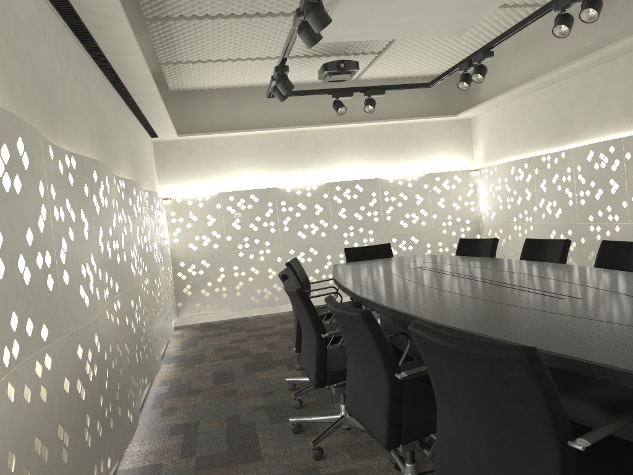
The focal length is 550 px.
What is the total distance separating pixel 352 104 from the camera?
6.32 metres

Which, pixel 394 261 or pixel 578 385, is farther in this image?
pixel 394 261

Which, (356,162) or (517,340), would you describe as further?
(356,162)

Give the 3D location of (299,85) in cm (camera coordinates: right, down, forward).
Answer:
(-19, -173, 621)

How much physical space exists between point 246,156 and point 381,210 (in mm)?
1649

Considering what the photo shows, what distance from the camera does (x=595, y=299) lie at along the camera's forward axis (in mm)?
1993

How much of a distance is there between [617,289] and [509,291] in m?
0.40

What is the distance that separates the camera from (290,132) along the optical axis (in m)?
6.19

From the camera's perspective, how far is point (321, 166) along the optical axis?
627cm

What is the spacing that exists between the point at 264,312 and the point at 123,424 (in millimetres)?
3733

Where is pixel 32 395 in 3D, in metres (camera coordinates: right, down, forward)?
(-0.76, 0.42, 1.46)

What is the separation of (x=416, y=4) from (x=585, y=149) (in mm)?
2316

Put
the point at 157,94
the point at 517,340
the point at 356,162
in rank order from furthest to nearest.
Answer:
the point at 356,162 → the point at 157,94 → the point at 517,340

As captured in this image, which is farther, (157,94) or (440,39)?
(440,39)

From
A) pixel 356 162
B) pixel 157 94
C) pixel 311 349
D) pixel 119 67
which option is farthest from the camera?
pixel 356 162

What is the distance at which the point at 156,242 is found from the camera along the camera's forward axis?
4.59 m

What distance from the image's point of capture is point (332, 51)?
4.85 metres

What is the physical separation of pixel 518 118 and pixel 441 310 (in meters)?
4.14

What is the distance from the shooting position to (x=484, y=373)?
121 cm

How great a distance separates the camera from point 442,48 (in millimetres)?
5169

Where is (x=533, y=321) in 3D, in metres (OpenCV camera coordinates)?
(0.69, 0.27, 1.75)

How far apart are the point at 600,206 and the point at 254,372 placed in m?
3.06

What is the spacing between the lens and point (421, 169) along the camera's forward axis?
6494mm
